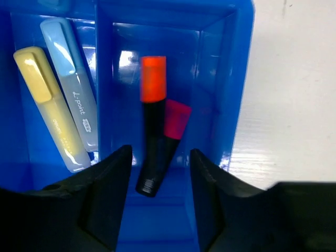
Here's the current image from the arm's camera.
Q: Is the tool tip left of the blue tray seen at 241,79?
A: yes
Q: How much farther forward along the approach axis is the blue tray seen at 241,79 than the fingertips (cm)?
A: approx. 2.0 cm
